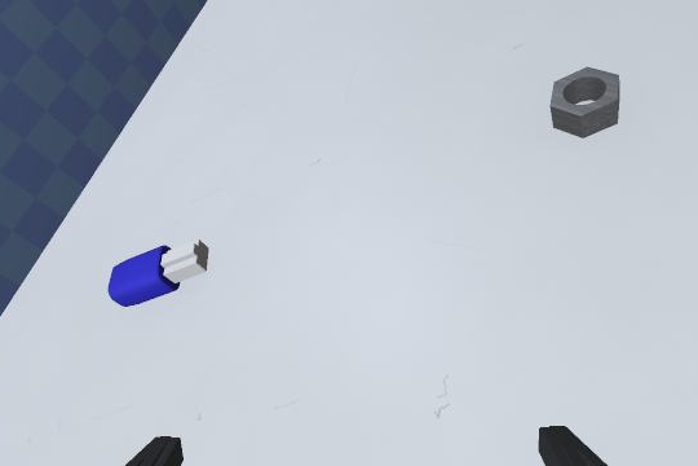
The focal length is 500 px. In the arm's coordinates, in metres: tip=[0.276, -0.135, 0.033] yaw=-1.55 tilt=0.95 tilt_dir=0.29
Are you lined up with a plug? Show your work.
Plug: pixel (157, 272)
Spot straight below the gripper: (391, 463)
Offset right in the image ≈ -0.086 m
Offset up in the image ≈ 0.073 m
Image right, in the arm's axes = (cos(yaw), sin(yaw)) = (cos(-1.55), sin(-1.55)) = (0.021, -1.000)
Image up, in the arm's axes = (-sin(yaw), cos(yaw)) = (1.000, 0.021)
Move = offset right × image right + offset up × image up = -0.086 × (0.021, -1.000) + 0.073 × (1.000, 0.021) = (0.071, 0.088) m
Target = tip + move = (0.276, -0.135) + (0.071, 0.088) = (0.347, -0.047) m
Distance to move = √(0.071² + 0.088²) = 0.113 m
Lined up (within 0.02 m)? 0.113 ≥ 0.02, so no
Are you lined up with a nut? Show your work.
Nut: pixel (581, 92)
Spot straight below the gripper: (391, 463)
Offset right in the image ≈ 0.074 m
Offset up in the image ≈ 0.106 m
Image right, in the arm's axes = (cos(yaw), sin(yaw)) = (cos(-1.55), sin(-1.55)) = (0.021, -1.000)
Image up, in the arm's axes = (-sin(yaw), cos(yaw)) = (1.000, 0.021)
Move = offset right × image right + offset up × image up = 0.074 × (0.021, -1.000) + 0.106 × (1.000, 0.021) = (0.108, -0.072) m
Target = tip + move = (0.276, -0.135) + (0.108, -0.072) = (0.384, -0.207) m
Distance to move = √(0.108² + (-0.072)²) = 0.130 m
Lined up (within 0.02 m)? 0.130 ≥ 0.02, so no
